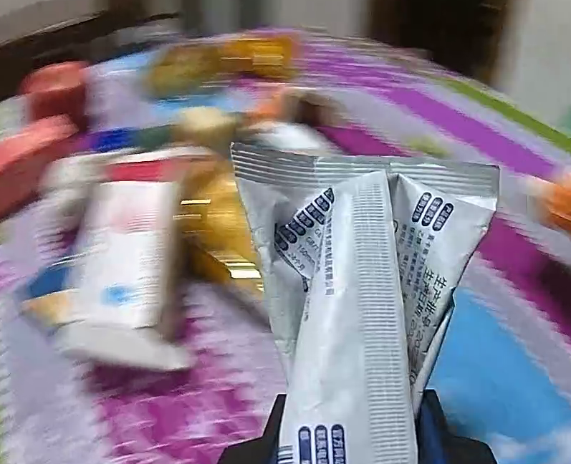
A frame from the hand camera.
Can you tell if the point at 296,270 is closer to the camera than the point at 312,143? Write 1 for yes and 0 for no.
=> 1
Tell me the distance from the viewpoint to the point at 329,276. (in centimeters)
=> 10.2 cm
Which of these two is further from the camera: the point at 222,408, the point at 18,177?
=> the point at 18,177
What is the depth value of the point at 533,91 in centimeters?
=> 143.8 cm
